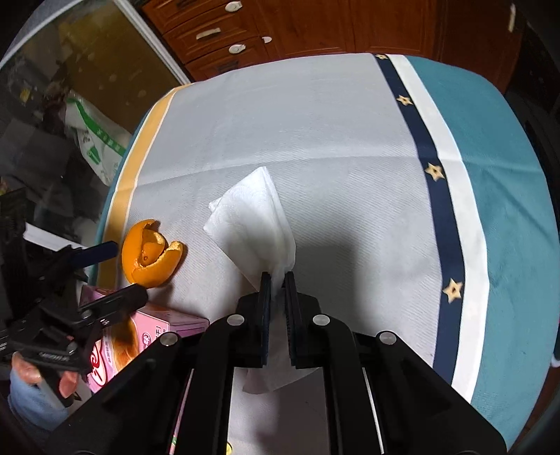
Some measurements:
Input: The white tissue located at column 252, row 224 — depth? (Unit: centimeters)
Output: 12.9 centimeters
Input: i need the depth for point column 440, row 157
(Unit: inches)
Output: 5.1 inches
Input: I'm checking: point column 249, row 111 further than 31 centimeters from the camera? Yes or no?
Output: no
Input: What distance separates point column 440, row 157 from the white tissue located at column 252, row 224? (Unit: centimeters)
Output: 15.7 centimeters
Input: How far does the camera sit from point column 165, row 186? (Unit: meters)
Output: 0.203 meters
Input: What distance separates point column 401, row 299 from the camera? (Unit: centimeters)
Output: 11.3 centimeters
